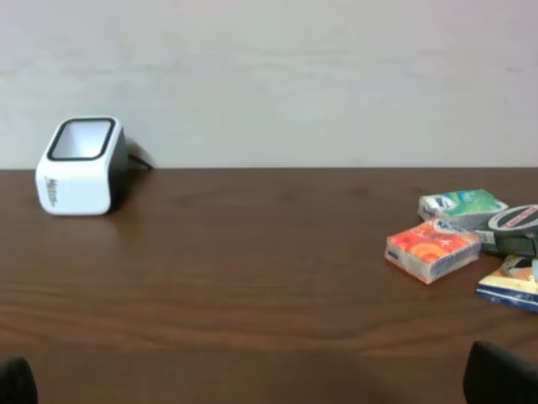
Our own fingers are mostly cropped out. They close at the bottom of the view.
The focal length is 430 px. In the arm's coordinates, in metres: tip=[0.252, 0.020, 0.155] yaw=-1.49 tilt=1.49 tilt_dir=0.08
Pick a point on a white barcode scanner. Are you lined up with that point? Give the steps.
White barcode scanner: pixel (81, 168)
Going straight down, the gripper lands: below the image
Offset right in the image ≈ -0.187 m
Offset up in the image ≈ 0.391 m
Image right, in the arm's axes = (cos(yaw), sin(yaw)) = (cos(-1.49), sin(-1.49)) = (0.081, -0.997)
Image up, in the arm's axes = (-sin(yaw), cos(yaw)) = (0.997, 0.081)
Move = offset right * image right + offset up * image up = -0.187 * (0.081, -0.997) + 0.391 * (0.997, 0.081) = (0.375, 0.218) m
Target = tip + move = (0.252, 0.020) + (0.375, 0.218) = (0.627, 0.238) m
Length of the move = sqrt(0.375^2 + 0.218^2) = 0.434 m
Lined up (within 0.02 m)? 0.434 >= 0.02, so no
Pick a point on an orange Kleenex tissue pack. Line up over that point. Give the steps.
Orange Kleenex tissue pack: pixel (435, 247)
Going straight down, the gripper lands: below the image
Offset right in the image ≈ 0.169 m
Offset up in the image ≈ 0.260 m
Image right, in the arm's axes = (cos(yaw), sin(yaw)) = (cos(-1.49), sin(-1.49)) = (0.081, -0.997)
Image up, in the arm's axes = (-sin(yaw), cos(yaw)) = (0.997, 0.081)
Move = offset right * image right + offset up * image up = 0.169 * (0.081, -0.997) + 0.260 * (0.997, 0.081) = (0.273, -0.147) m
Target = tip + move = (0.252, 0.020) + (0.273, -0.147) = (0.525, -0.127) m
Length of the move = sqrt(0.273^2 + (-0.147)^2) = 0.310 m
Lined up already (within 0.02 m)? 0.310 >= 0.02, so no
